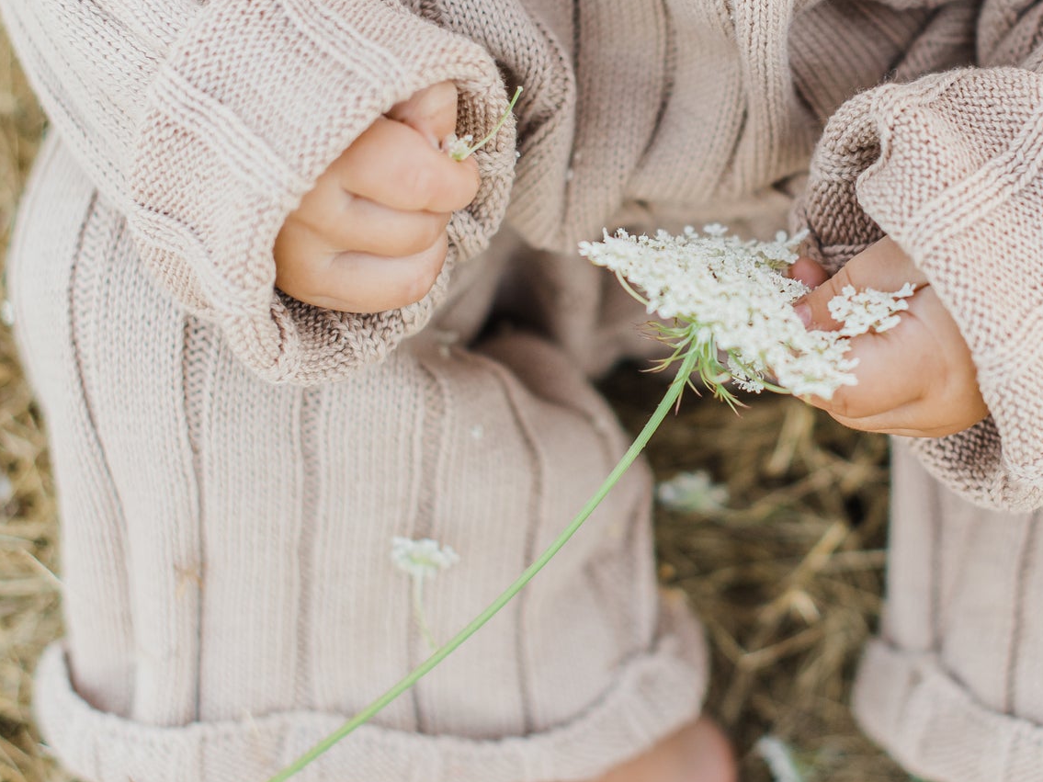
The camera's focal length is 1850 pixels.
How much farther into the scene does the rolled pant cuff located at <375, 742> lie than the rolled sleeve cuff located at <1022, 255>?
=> 0.113 metres
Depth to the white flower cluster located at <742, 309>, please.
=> 0.332 metres
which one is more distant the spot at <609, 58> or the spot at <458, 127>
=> the spot at <609, 58>
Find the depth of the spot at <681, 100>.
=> 0.441 metres
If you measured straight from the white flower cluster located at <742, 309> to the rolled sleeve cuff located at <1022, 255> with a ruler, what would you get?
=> 0.059 metres
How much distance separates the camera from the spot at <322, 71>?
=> 0.358 metres
